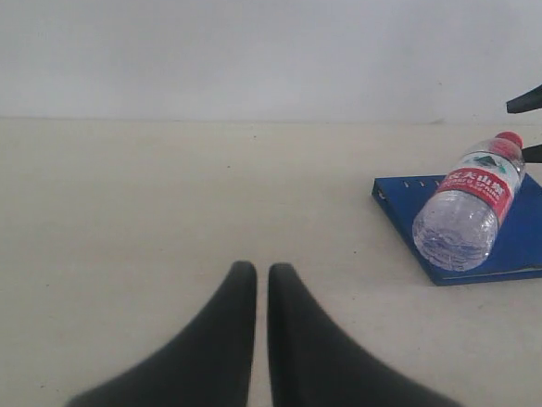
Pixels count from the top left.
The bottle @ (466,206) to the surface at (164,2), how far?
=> My estimate is 44.6 centimetres.
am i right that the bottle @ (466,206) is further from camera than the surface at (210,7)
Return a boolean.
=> false
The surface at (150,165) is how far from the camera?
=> Close to 56.8 centimetres.
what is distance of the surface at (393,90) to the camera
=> Around 67.5 centimetres.
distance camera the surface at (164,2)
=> That's 57.3 centimetres.
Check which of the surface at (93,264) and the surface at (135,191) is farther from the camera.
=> The surface at (135,191), I'd say.
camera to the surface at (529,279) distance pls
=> It's roughly 42.1 centimetres from the lens.
